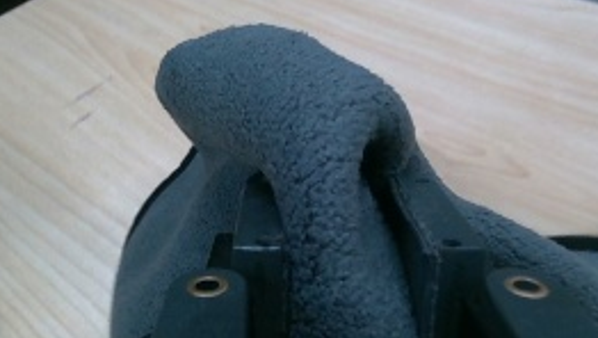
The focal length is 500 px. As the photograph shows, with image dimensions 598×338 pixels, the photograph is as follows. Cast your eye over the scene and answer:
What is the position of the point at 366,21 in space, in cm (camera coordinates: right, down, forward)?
(5.0, -11.0, 37.2)

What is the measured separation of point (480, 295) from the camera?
2.74 inches

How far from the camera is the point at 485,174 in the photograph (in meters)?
0.271

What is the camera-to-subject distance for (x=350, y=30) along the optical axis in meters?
0.367

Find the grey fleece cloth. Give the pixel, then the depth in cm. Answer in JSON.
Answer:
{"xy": [313, 131], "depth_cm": 8.7}

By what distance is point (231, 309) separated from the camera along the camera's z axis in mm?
65

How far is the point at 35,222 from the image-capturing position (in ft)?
0.884

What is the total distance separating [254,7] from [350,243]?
34.8cm

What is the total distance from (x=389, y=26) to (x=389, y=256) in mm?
310

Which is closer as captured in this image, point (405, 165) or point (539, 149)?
point (405, 165)

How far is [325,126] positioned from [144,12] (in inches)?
14.17

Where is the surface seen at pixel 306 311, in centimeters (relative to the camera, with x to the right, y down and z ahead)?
(0.1, 2.3, 7.9)

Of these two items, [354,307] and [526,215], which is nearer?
[354,307]

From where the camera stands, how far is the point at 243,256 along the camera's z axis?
75mm

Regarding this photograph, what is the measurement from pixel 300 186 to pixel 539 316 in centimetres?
4.0

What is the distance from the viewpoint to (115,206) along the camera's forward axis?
0.895 feet

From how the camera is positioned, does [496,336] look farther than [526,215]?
No

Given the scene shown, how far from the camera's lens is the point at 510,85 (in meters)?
0.316
